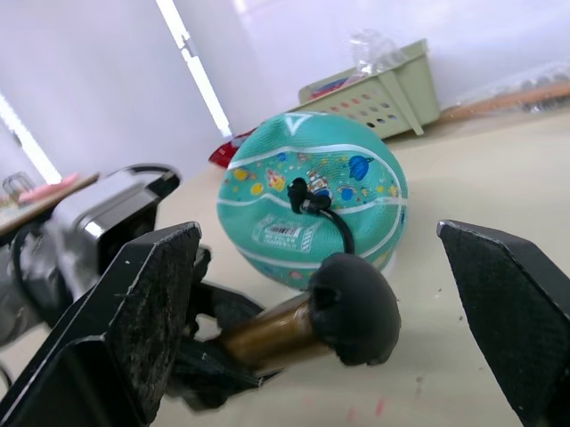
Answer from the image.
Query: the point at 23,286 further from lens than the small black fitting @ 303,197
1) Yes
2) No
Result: 2
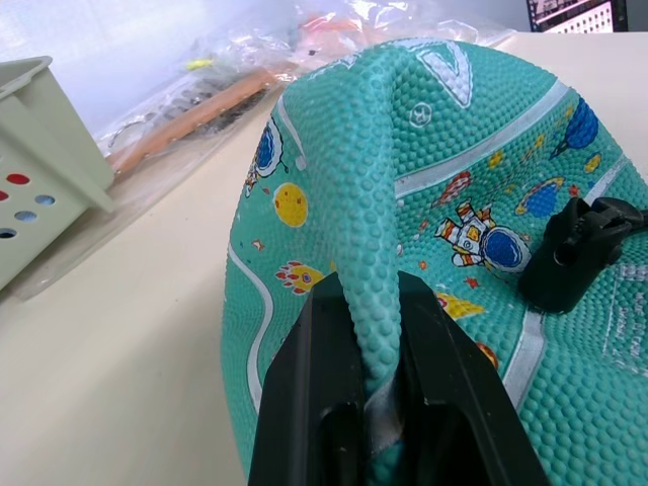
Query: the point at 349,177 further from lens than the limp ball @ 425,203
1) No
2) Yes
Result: 1
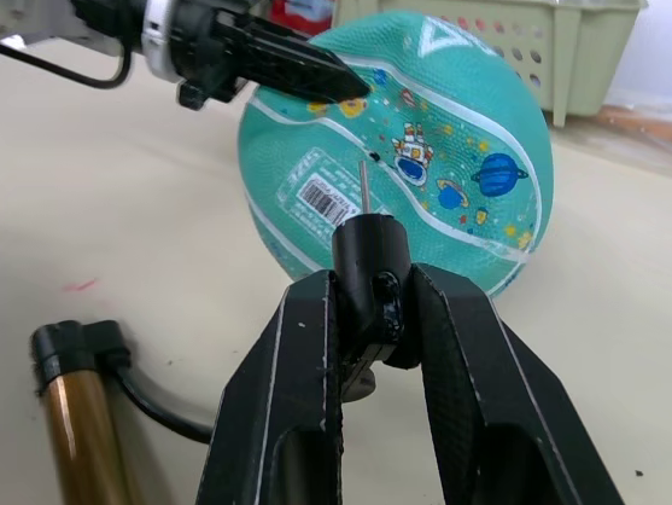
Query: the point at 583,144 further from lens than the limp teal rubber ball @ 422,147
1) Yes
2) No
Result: 1
